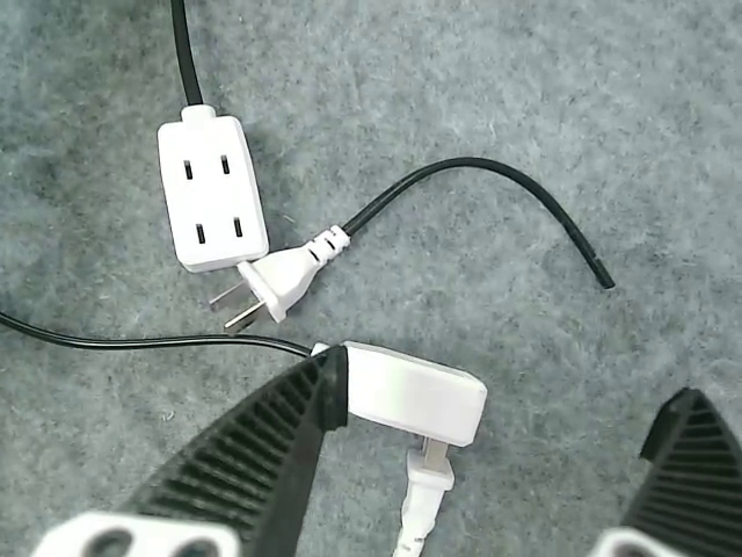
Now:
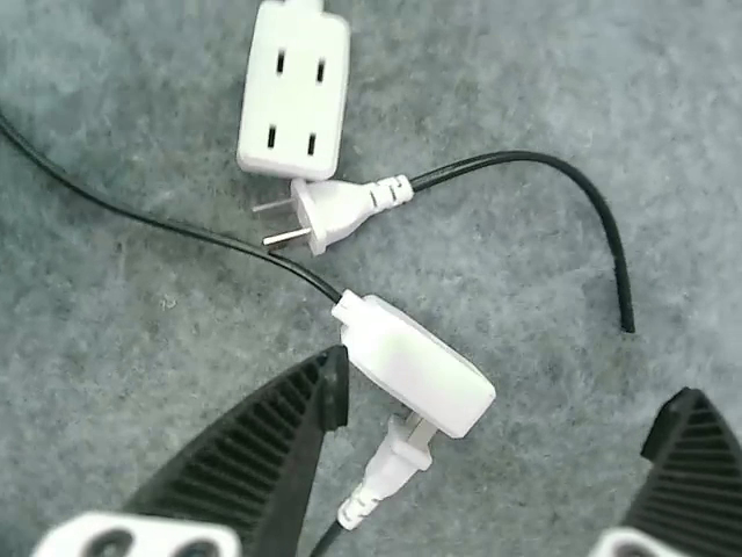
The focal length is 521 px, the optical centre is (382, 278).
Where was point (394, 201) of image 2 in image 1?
[334, 250]
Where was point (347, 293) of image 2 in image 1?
[317, 346]
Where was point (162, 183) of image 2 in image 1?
[131, 310]
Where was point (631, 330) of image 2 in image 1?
[611, 284]
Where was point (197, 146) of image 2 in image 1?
[151, 268]
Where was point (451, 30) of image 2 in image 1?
[334, 91]
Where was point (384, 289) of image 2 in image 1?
[357, 332]
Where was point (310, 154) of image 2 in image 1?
[240, 236]
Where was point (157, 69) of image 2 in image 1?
[99, 216]
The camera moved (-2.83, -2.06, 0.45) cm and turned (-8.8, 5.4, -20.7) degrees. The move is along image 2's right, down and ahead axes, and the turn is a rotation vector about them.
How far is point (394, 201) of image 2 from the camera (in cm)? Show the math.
Match in image 1: (334, 250)
Lens distortion: small
Corrected for the turn = (334, 250) rotated by (8.8, -5.4, 20.7) degrees = (311, 144)
Parallax in x = 311 - 394 = -83 px
Pixels from centre = 311 - 382 = -71 px
Depth = (focal length * move right - pixels from centre * move ahead) / parallax = (521 * (-2.83) - (-71) * 0.45) / (-83) = (-1474.43 - (-31.95)) / (-83) = -1442.48 / (-83) = 17.4 cm
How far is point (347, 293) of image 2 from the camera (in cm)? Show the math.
Match in image 1: (317, 346)
Lens distortion: small
Corrected for the turn = (317, 346) rotated by (8.8, -5.4, 20.7) degrees = (262, 231)
Parallax in x = 262 - 347 = -85 px
Pixels from centre = 262 - 382 = -120 px
Depth = (focal length * move right - pixels from centre * move ahead) / parallax = (521 * (-2.83) - (-120) * 0.45) / (-85) = (-1474.43 - (-54)) / (-85) = -1420.43 / (-85) = 16.7 cm
